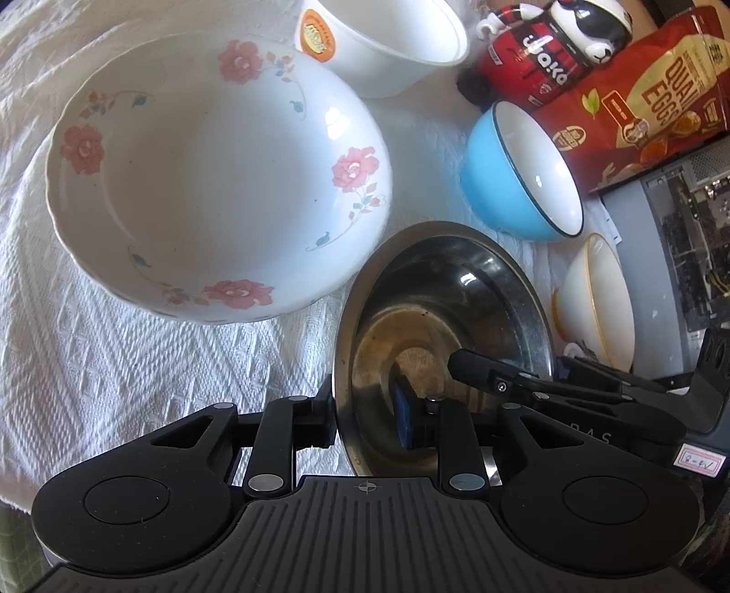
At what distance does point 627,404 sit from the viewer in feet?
0.44

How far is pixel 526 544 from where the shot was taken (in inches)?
1.61

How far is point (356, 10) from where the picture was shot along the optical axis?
255mm

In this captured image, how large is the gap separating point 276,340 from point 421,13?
12.06 inches

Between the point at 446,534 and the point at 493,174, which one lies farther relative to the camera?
the point at 493,174

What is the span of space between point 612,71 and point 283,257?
0.39 meters

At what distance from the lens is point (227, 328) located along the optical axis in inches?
6.46

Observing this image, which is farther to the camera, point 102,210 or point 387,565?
point 102,210

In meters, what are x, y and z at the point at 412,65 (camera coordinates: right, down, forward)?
(0.032, -0.164, 0.196)

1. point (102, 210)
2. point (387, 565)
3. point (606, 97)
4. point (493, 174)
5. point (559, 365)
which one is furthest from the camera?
point (606, 97)

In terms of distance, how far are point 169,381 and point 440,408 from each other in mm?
124

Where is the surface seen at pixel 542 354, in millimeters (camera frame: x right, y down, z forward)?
(110, 33, 191)

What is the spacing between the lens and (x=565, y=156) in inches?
13.93

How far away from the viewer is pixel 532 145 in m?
0.29

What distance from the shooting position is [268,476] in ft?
0.20

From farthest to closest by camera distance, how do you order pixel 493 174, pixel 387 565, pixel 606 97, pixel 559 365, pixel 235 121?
pixel 606 97 > pixel 493 174 > pixel 559 365 > pixel 235 121 > pixel 387 565

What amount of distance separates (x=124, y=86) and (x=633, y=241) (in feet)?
2.05

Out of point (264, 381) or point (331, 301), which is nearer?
point (264, 381)

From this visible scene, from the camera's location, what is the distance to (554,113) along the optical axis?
1.049 ft

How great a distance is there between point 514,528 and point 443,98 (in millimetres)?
386

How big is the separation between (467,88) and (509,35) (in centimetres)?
9.4

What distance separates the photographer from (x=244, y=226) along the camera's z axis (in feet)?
0.57

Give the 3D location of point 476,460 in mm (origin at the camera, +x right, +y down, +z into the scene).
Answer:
(25, 36, 68)
